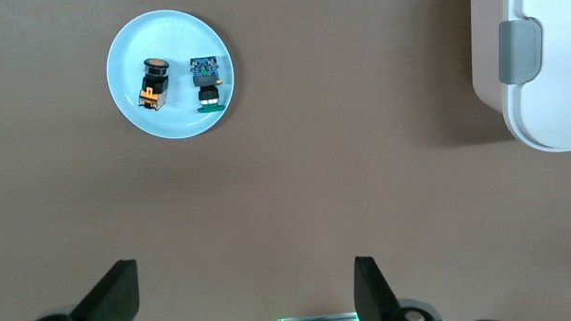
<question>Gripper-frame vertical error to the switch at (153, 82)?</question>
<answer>For the arm to point straight at the switch at (153, 82), its up/down shift in the end effector's frame is 9.2 cm up.</answer>
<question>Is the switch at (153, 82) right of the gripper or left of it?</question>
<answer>left</answer>
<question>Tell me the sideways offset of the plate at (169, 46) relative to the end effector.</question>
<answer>Estimate: 13.8 cm to the left.</answer>
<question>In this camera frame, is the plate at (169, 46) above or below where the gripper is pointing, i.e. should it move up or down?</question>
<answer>It has to go up to point at the plate at (169, 46).</answer>
